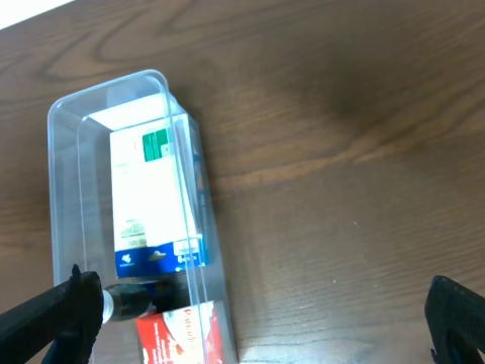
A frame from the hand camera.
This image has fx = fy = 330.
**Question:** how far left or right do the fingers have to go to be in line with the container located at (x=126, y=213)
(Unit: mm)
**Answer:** Left by 151 mm.

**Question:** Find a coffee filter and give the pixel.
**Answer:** Coffee filter not found.

